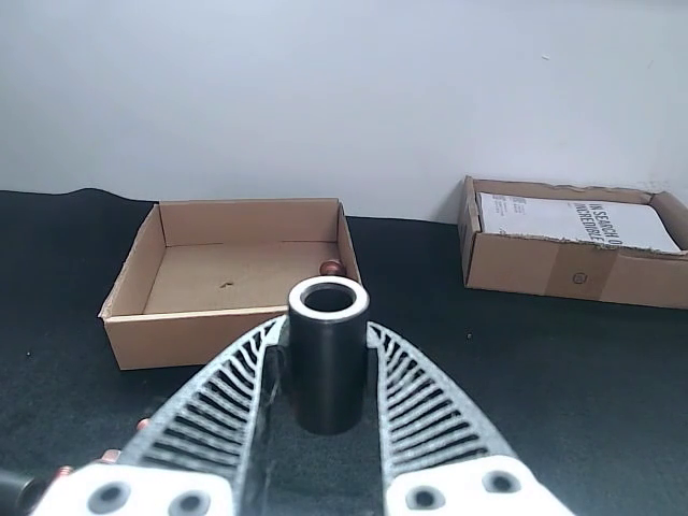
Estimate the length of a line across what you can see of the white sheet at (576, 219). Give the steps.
Real size ≈ 15.1 cm
Edge pixels: (480, 209), (666, 230)
Size in the image = sqrt((666 - 480)^2 + (230 - 209)^2) = 187 px
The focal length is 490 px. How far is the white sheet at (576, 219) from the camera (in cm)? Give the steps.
Depth = focal length * real size / size in the image = 490 * 15.1 / 187 = 39.6 cm
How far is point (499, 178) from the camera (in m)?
0.468
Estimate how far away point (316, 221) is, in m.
0.428
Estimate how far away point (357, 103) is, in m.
0.446
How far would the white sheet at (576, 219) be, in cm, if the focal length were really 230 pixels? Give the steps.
Depth = focal length * real size / size in the image = 230 * 15.1 / 187 = 18.6 cm
